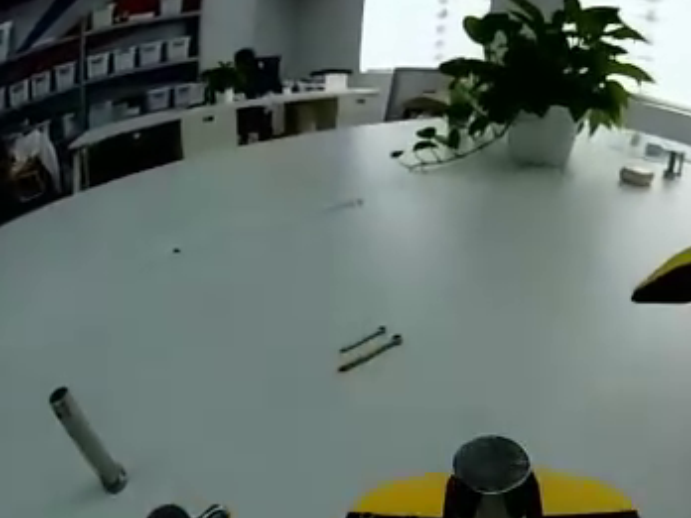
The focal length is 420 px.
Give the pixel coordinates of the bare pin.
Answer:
(84, 437)

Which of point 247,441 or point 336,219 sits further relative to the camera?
point 336,219

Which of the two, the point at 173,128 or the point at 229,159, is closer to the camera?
the point at 229,159

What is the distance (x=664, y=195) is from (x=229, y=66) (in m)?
3.196

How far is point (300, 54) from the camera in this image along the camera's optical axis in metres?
5.190

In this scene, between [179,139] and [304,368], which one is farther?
[179,139]

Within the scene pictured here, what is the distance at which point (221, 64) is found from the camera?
3.084 m

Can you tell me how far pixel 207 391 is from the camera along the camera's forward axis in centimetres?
25.5

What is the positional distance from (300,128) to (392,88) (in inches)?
72.58

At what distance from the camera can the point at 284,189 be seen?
2.132 ft

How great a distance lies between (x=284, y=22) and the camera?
16.763ft

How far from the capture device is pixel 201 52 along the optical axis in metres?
4.633

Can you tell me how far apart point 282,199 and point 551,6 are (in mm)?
2517

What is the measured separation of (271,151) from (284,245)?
1.805 feet

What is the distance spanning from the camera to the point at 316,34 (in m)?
4.779

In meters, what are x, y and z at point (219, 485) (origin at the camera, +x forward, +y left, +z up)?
(0.190, 0.074, -0.111)

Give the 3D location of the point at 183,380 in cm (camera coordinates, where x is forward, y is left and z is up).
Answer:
(26.6, 11.6, -7.7)

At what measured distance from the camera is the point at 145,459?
20.5cm
